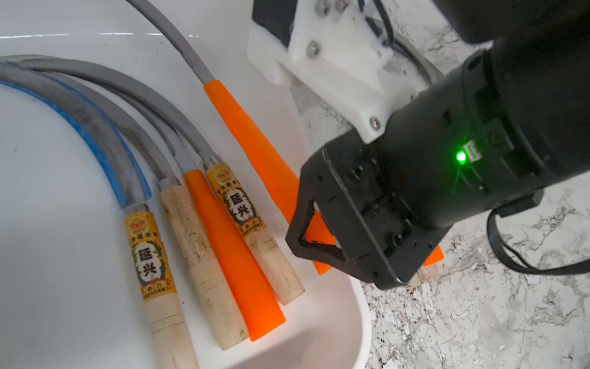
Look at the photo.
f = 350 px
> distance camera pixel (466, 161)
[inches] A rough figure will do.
Roughly 5 in from the viewpoint.
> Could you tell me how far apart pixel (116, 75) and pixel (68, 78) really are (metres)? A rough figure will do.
They're about 0.03 m apart.
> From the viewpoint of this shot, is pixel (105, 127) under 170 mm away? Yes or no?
No.
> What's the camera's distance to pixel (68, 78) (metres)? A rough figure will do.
Close to 0.32 m.
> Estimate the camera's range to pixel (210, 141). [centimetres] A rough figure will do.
That's 34 cm.
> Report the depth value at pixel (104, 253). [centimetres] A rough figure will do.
28 cm or so.
